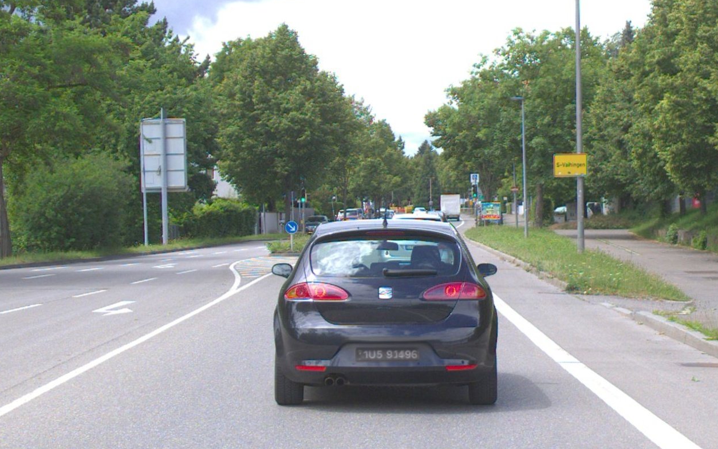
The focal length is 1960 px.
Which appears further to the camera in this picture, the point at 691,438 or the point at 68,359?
the point at 68,359

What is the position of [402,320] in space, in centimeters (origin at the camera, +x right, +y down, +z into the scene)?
(31, 69, 1410)

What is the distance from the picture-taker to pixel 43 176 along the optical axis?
69351 mm

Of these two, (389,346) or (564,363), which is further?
(564,363)

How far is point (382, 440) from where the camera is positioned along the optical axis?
13.3m

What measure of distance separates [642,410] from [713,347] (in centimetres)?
692

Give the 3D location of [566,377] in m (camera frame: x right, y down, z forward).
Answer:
(1.96, 1.44, 18.52)

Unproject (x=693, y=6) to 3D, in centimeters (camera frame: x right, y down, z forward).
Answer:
(1115, -724, 6540)

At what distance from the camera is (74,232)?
239ft

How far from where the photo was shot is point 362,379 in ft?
46.1

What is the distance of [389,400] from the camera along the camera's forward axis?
14.2 m

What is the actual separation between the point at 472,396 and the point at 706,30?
51208 mm

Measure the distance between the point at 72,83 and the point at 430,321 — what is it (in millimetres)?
51053

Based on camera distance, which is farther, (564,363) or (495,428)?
(564,363)

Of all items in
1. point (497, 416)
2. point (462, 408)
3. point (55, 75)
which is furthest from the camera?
point (55, 75)

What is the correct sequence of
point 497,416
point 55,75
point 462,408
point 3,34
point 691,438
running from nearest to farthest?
1. point 691,438
2. point 497,416
3. point 462,408
4. point 3,34
5. point 55,75

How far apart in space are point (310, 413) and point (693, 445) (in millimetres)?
3161

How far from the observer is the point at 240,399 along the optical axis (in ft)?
53.8

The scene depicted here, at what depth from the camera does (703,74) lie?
6288 centimetres

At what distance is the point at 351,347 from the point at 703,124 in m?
50.3

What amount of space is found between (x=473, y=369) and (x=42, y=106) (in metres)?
54.4

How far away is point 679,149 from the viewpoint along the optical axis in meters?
65.0

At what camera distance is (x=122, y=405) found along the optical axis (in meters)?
15.7
